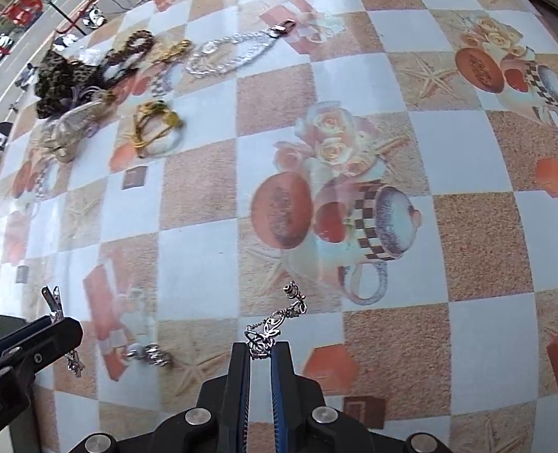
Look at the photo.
How far is the spot at pixel (516,213) from where the picture was taken? (Unit: meters)
Answer:
0.171 metres
Need depth of the spot at pixel (143,87) from the camera. (Unit: meters)
Answer:
0.300 metres
need distance the spot at pixel (407,185) to the spot at pixel (143,87)
(Unit: meters)
Answer:
0.273 metres
Camera-to-spot at pixel (267,341) range? (Unit: meters)
Answer:
0.128 metres
If I'm looking through this camera, how far away is the spot at pixel (485,319)? (Unit: meters)
Answer:
0.158 metres
